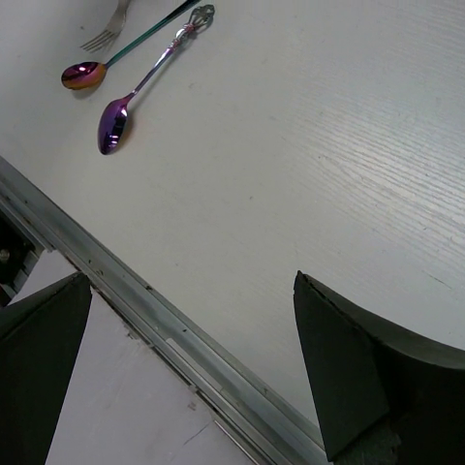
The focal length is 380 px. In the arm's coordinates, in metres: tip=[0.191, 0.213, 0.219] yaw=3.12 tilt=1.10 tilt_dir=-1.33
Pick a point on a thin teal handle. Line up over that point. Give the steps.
Thin teal handle: at (133, 46)
Going straight down, the gripper lands at: (305, 289)
Gap right in the image ≈ -0.191 m
Gap up in the image ≈ 0.285 m
Image right, in the arm's axes = (cos(yaw), sin(yaw)) = (cos(3.12), sin(3.12)) = (-1.000, 0.022)
Image up, in the arm's axes = (-sin(yaw), cos(yaw)) = (-0.022, -1.000)
Move = gap right * image right + gap up * image up = -0.191 * (-1.000, 0.022) + 0.285 * (-0.022, -1.000) = (0.185, -0.289) m
Goal = tip + move = (0.191, 0.213) + (0.185, -0.289) = (0.376, -0.076) m
Distance to move = sqrt(0.185^2 + (-0.289)^2) = 0.343 m
Already lined up (within 0.02 m)? 0.343 >= 0.02, so no
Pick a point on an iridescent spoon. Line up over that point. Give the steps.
Iridescent spoon: at (113, 120)
Going straight down, the gripper lands at: (305, 289)
Gap right in the image ≈ -0.205 m
Gap up in the image ≈ 0.189 m
Image right, in the arm's axes = (cos(yaw), sin(yaw)) = (cos(3.12), sin(3.12)) = (-1.000, 0.022)
Image up, in the arm's axes = (-sin(yaw), cos(yaw)) = (-0.022, -1.000)
Move = gap right * image right + gap up * image up = -0.205 * (-1.000, 0.022) + 0.189 * (-0.022, -1.000) = (0.201, -0.194) m
Goal = tip + move = (0.191, 0.213) + (0.201, -0.194) = (0.392, 0.019) m
Distance to move = sqrt(0.201^2 + (-0.194)^2) = 0.279 m
Already lined up (within 0.02 m)? 0.279 >= 0.02, so no
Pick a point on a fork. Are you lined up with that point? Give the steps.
Fork: at (115, 24)
Going straight down, the gripper lands at: (305, 289)
Gap right in the image ≈ -0.219 m
Gap up in the image ≈ 0.321 m
Image right, in the arm's axes = (cos(yaw), sin(yaw)) = (cos(3.12), sin(3.12)) = (-1.000, 0.022)
Image up, in the arm's axes = (-sin(yaw), cos(yaw)) = (-0.022, -1.000)
Move = gap right * image right + gap up * image up = -0.219 * (-1.000, 0.022) + 0.321 * (-0.022, -1.000) = (0.212, -0.326) m
Goal = tip + move = (0.191, 0.213) + (0.212, -0.326) = (0.403, -0.113) m
Distance to move = sqrt(0.212^2 + (-0.326)^2) = 0.389 m
Lined up (within 0.02 m)? 0.389 >= 0.02, so no
